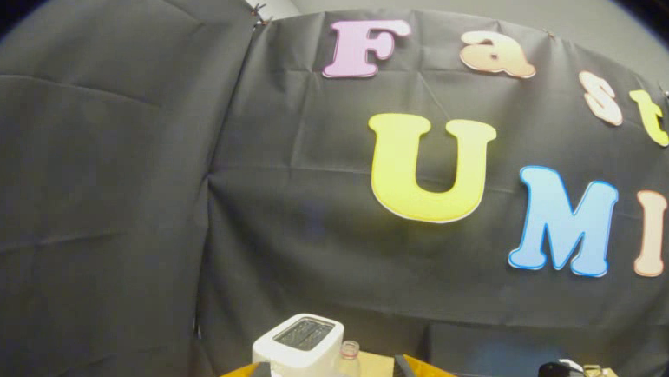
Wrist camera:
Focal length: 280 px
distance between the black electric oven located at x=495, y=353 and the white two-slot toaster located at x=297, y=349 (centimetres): 39.9
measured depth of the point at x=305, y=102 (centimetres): 88.1
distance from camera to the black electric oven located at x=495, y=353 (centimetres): 38.2
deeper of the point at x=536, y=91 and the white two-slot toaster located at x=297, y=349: point at x=536, y=91
